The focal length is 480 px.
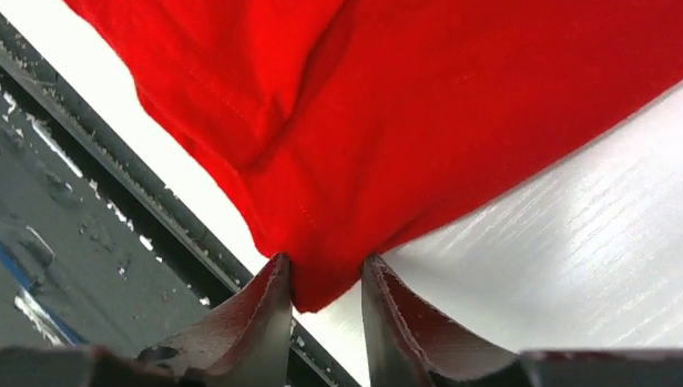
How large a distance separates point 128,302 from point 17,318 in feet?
0.21

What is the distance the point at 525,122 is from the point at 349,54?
5.2 centimetres

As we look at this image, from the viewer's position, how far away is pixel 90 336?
194 millimetres

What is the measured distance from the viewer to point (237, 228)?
169 millimetres

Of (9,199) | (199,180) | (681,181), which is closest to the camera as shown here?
(681,181)

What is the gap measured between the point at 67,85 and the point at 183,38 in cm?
6.5

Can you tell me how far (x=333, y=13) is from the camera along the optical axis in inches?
5.29

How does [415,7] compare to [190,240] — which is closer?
[415,7]

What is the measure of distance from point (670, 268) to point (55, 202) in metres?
0.21

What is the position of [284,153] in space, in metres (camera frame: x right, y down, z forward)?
(-0.018, -0.012, 0.149)

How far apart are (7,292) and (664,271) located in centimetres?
24.8

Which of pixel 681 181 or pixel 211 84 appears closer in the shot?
pixel 681 181

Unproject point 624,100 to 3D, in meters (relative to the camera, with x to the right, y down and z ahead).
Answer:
(0.071, -0.023, 0.121)

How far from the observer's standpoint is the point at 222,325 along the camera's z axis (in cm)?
8.7

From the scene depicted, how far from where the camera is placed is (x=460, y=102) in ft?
0.43

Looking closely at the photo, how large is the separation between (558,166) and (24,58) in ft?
0.67

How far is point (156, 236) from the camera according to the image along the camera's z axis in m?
0.18

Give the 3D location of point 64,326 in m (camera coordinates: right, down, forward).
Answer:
(-0.118, 0.057, 0.198)

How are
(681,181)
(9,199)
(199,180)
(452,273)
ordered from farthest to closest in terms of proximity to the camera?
1. (9,199)
2. (199,180)
3. (452,273)
4. (681,181)

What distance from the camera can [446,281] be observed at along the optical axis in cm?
14.6

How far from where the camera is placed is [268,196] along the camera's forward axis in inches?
5.97

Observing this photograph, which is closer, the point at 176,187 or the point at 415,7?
the point at 415,7

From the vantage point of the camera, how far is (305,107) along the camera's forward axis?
0.478ft
